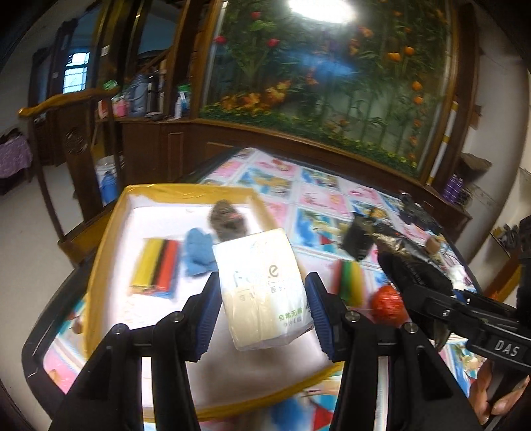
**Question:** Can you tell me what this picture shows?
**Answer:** A black gripper reaches over a colorful patterned table where a white box with a yellow rim holds a few small items, in a room with a large planted display behind glass.

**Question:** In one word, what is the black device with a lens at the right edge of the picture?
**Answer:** Camera

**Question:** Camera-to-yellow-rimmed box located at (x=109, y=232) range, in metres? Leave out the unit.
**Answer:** 0.200

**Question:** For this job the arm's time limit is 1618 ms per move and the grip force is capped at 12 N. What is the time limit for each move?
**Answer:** The time limit is 1618 ms per move.

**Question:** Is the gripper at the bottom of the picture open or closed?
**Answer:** Open, with its fingers apart

